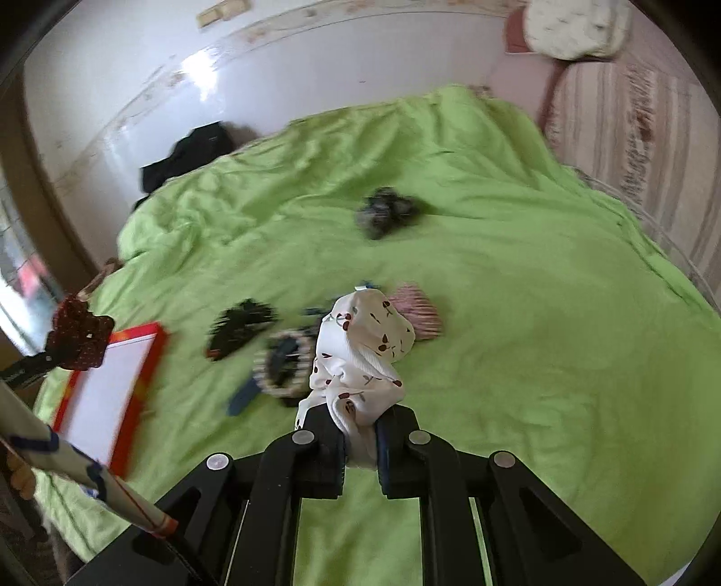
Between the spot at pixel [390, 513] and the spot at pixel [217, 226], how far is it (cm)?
~61.2 cm
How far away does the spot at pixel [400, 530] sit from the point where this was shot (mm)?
Roughly 150 mm.
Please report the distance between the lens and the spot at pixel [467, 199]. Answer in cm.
39.0 cm or so.
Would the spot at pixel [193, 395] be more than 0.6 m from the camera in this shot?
No
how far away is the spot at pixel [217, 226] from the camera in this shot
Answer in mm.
It's roughly 547 mm from the lens.
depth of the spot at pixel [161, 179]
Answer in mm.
Close to 590 mm.
